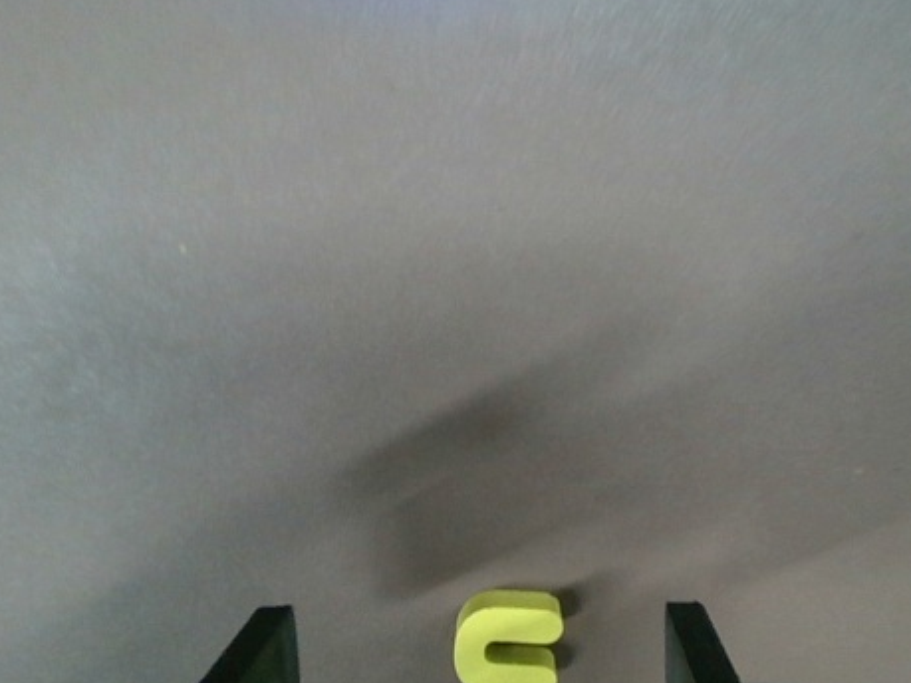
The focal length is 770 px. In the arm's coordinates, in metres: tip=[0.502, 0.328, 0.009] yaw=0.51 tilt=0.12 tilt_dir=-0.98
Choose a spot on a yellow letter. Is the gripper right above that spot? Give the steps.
Yellow letter: at (503, 622)
Spot straight below the gripper: (483, 606)
Offset right in the image: about 0.004 m
Offset up in the image: about -0.003 m
Image right, in the arm's axes = (cos(yaw), sin(yaw)) = (cos(0.51), sin(0.51)) = (0.873, 0.488)
Image up, in the arm's axes = (-sin(yaw), cos(yaw)) = (-0.488, 0.873)
Move = offset right * image right + offset up * image up = 0.004 * (0.873, 0.488) + (-0.003) * (-0.488, 0.873) = (0.005, -0.001) m
Target = tip + move = (0.502, 0.328) + (0.005, -0.001) = (0.507, 0.327) m
Distance to move = sqrt(0.005^2 + (-0.001)^2) = 0.005 m
Lined up (within 0.02 m)? 0.005 < 0.02, so yes
